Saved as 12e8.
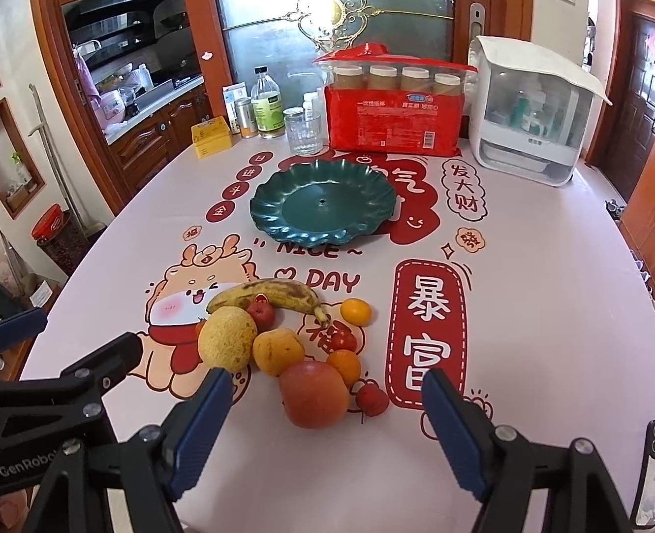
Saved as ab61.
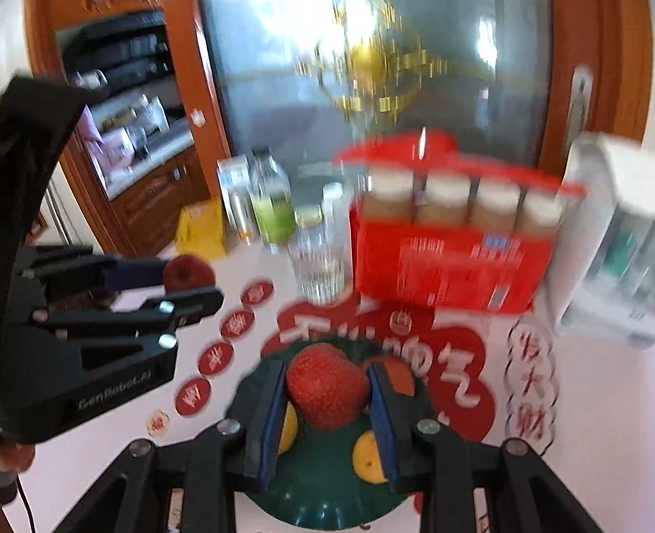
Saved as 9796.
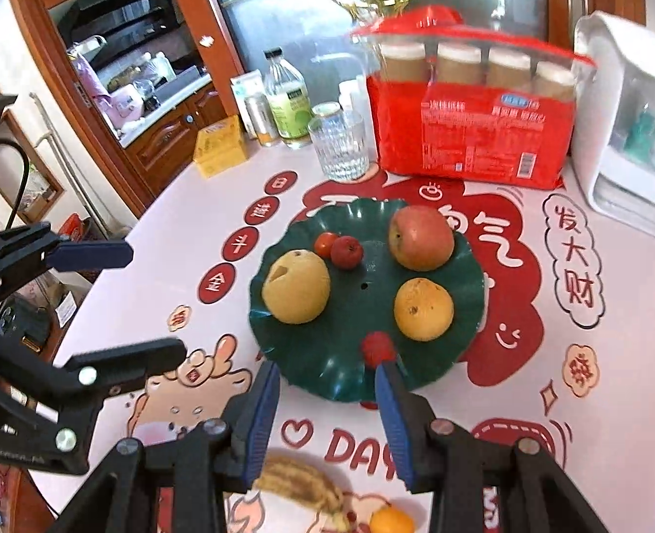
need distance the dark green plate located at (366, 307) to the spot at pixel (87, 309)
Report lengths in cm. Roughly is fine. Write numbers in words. forty-nine centimetres
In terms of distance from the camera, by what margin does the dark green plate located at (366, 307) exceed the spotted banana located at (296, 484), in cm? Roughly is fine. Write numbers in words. eleven centimetres
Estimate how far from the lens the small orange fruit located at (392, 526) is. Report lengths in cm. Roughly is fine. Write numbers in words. fifteen centimetres
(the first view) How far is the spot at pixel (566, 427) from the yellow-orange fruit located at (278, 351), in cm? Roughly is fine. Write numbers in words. thirty-five centimetres
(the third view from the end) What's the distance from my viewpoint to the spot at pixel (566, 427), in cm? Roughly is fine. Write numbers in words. twenty-three centimetres
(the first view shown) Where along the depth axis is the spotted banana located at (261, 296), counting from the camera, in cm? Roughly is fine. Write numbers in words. thirty-five centimetres
